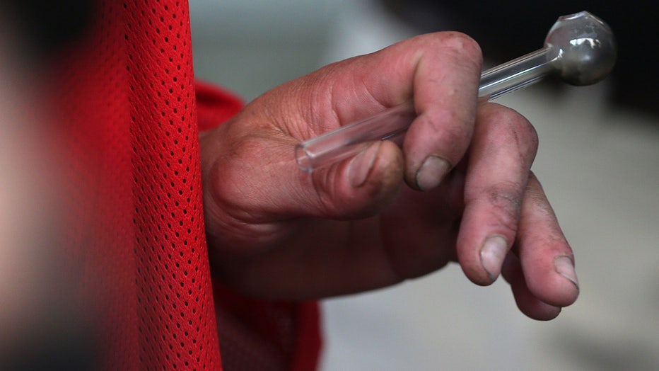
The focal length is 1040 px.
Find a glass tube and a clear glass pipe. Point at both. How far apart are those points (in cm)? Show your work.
Glass tube: pixel (407, 114), depth ≈ 33.1 cm
Clear glass pipe: pixel (558, 54), depth ≈ 34.9 cm
Difference across the image ≈ 5.6 cm
Depth difference = 34.9 - 33.1 = 1.8 cm
Total distance = √(difference across the image² + depth difference²) = √(5.6² + 1.8²) = 5.9 cm
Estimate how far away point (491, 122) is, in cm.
35.6
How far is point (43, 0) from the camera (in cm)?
33.0
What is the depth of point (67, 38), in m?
0.340
